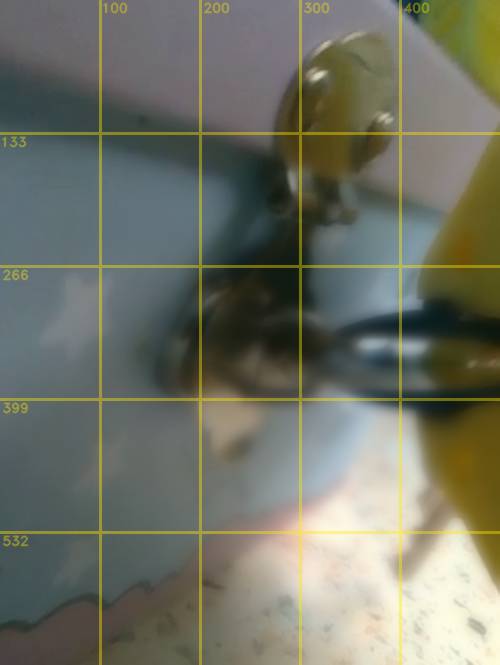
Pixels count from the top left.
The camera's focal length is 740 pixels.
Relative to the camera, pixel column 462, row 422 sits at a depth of 3.2 in.
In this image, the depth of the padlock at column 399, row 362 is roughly 3.0 in.
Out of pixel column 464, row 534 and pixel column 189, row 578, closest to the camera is pixel column 189, row 578.
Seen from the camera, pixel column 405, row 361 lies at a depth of 3.0 in.
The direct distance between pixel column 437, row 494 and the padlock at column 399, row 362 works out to 3.8 in.
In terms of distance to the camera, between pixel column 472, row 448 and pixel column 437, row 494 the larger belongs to pixel column 437, row 494.
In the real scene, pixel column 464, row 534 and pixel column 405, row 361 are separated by 3.6 in, point to point.
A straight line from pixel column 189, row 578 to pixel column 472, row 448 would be 1.7 in long.
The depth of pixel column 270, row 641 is 3.9 in.
